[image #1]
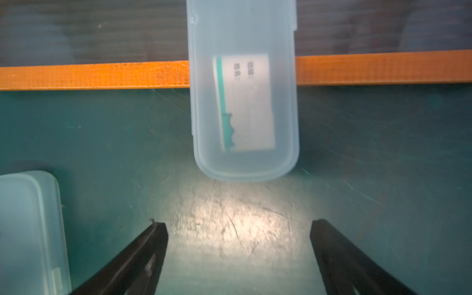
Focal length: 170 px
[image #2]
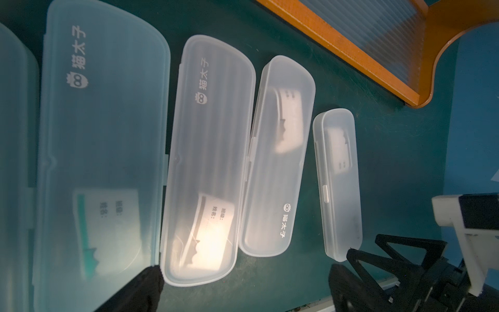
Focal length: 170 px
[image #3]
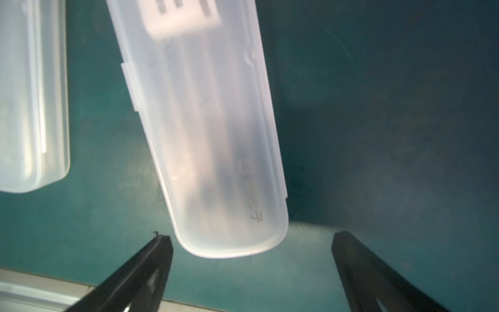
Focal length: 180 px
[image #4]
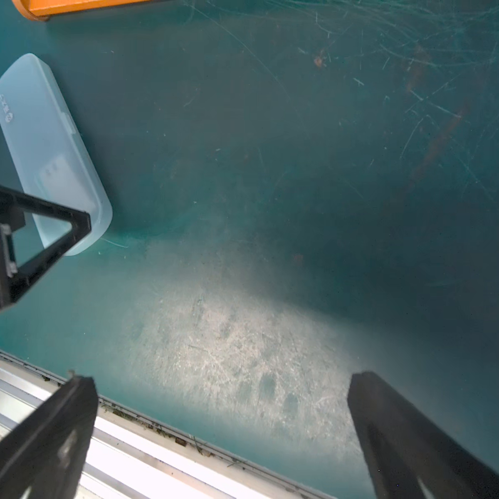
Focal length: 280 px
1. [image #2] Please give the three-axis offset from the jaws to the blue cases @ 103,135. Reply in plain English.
Estimate: 4.0 inches to the left, 1.9 inches up and 2.3 inches forward.
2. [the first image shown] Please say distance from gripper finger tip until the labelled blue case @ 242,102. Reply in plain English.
It measures 3.2 inches.
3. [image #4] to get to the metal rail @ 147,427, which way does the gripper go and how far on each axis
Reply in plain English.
2.5 inches to the left, 5.8 inches down and 3.3 inches forward in the hand's frame.
